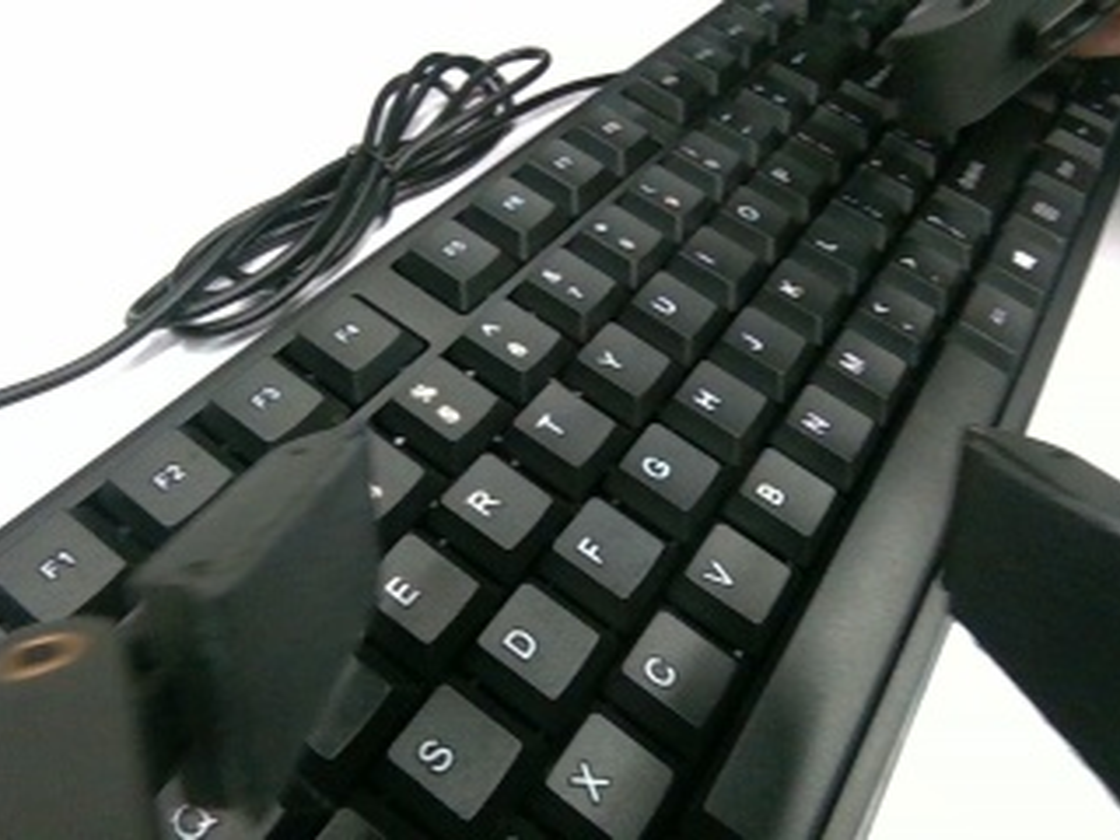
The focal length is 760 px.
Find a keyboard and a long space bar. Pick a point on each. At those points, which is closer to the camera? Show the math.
Keyboard: at (670, 355), depth ≈ 15.2 cm
Long space bar: at (782, 775), depth ≈ 10.9 cm
Depths: 10.9 < 15.2
Answer: long space bar
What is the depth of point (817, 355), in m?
0.160
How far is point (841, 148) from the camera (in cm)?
19.5
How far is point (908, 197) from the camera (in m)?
0.189
